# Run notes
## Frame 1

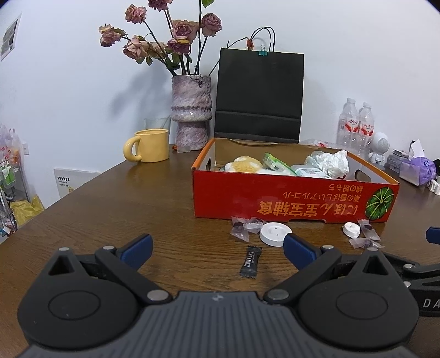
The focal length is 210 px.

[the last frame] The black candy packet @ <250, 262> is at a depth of 19.9 centimetres.
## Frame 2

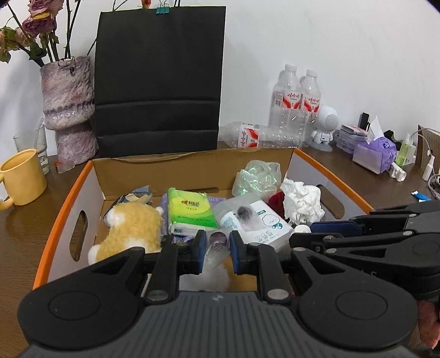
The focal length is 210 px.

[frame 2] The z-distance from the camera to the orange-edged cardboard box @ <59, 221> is 14.7 centimetres.
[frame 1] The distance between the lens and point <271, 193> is 25.9 centimetres.
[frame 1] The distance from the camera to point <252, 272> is 18.9 centimetres.
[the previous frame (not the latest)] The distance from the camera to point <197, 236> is 25.0 centimetres.
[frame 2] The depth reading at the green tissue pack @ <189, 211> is 21.7 centimetres.
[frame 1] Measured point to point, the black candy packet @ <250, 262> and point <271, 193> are 9.7 centimetres apart.
